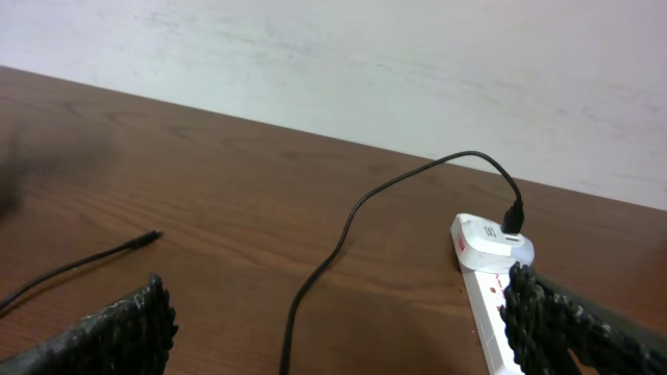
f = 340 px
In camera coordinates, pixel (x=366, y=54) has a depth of 54.4 cm.
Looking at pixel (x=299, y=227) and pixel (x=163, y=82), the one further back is pixel (x=163, y=82).
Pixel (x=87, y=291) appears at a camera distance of 27.5 cm.
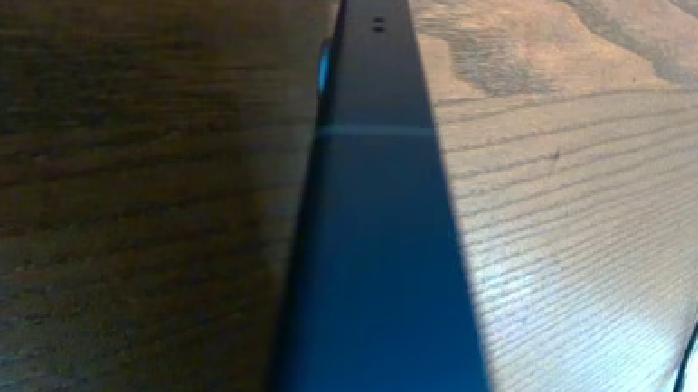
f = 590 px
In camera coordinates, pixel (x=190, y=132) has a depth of 7.9 cm.
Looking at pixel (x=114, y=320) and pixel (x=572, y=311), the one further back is pixel (x=572, y=311).
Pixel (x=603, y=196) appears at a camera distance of 17.3 cm.
